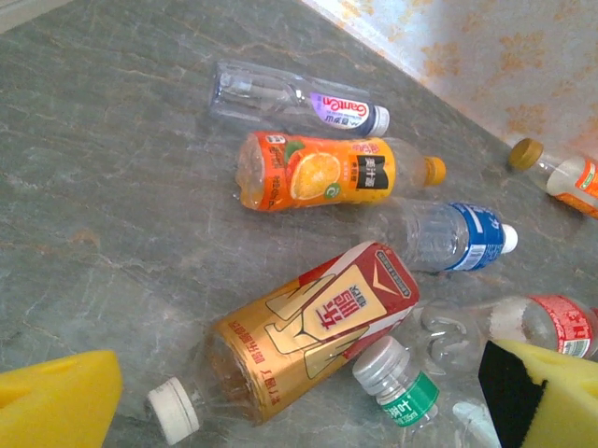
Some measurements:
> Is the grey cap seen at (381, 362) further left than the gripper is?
No
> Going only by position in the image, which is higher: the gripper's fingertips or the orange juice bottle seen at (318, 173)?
The orange juice bottle seen at (318, 173)
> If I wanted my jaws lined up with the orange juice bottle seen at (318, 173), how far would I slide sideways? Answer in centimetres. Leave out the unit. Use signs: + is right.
1.4
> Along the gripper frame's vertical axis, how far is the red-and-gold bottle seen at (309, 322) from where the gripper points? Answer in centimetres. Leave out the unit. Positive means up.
-7.4
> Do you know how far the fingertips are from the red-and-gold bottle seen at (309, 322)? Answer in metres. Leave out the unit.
0.125
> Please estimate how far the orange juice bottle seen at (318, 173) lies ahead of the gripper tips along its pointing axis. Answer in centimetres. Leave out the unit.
20.7
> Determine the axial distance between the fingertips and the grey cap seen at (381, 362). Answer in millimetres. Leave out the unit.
111
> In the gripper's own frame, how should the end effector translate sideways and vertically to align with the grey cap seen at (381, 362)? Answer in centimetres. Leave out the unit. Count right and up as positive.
[5.5, -11.7]
